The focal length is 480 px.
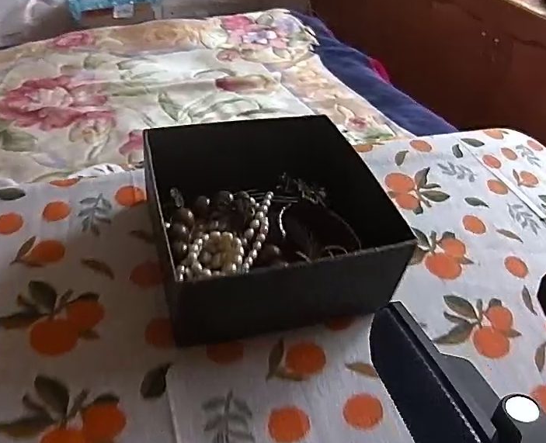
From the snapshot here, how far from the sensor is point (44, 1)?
5.487 ft

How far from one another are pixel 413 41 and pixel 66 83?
1.270 m

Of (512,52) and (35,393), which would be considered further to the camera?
(512,52)

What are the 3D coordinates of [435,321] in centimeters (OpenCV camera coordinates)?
(10.0, 6.1, 27.7)

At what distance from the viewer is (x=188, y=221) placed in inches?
10.76

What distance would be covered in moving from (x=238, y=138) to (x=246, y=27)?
3.873ft

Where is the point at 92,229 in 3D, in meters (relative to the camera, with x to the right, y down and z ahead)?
(-0.117, 0.006, 0.296)

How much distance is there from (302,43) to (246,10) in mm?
868

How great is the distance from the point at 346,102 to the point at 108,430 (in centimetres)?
99.0

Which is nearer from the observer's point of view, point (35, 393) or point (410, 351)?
point (410, 351)

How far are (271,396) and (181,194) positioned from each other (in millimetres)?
146

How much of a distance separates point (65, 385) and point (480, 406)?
0.201m

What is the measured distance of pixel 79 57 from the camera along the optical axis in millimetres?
1143

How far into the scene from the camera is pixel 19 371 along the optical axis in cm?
21.3

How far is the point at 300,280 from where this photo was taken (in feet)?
0.749

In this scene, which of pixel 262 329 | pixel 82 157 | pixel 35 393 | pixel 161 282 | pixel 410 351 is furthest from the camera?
pixel 82 157

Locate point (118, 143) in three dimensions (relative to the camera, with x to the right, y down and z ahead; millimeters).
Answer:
(-291, -148, 862)

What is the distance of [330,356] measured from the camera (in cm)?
25.2

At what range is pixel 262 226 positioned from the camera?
0.904 feet

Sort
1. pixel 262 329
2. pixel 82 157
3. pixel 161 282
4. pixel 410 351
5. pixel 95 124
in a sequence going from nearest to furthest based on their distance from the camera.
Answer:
pixel 410 351 < pixel 262 329 < pixel 161 282 < pixel 82 157 < pixel 95 124

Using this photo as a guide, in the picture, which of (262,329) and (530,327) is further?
(530,327)

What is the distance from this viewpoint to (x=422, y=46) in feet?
5.377

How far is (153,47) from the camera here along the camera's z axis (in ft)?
4.005
